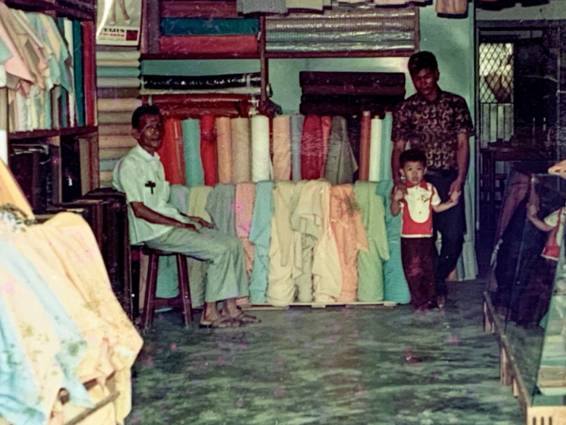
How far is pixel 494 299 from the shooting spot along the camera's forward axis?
20.6ft

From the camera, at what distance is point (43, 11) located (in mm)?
6597

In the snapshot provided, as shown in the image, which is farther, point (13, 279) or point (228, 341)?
point (228, 341)

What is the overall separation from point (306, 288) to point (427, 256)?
0.86 meters

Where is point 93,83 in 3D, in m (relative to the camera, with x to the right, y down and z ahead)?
(-1.21, -0.82, 7.41)

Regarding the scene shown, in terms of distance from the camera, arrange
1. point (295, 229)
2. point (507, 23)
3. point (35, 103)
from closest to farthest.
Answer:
point (35, 103), point (295, 229), point (507, 23)

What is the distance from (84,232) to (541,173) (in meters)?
3.23

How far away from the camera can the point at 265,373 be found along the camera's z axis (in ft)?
19.3

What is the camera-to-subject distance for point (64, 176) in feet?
22.3

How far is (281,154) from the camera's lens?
26.3ft

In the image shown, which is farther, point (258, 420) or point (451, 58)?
point (451, 58)

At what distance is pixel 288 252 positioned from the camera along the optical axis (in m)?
7.72

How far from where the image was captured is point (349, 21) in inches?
330

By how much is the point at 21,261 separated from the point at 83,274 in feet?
1.17

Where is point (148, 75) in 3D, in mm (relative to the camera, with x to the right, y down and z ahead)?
(-980, -1000, 8432)

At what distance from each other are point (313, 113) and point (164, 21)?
1259 millimetres

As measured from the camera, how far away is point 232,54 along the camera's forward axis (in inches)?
329

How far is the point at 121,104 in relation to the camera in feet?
25.9

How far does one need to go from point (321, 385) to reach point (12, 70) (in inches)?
84.1

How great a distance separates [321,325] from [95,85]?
2.14m

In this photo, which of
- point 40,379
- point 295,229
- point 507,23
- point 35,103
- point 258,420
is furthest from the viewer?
point 507,23

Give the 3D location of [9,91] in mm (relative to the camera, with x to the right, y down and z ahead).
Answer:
(-1381, -613, 5895)
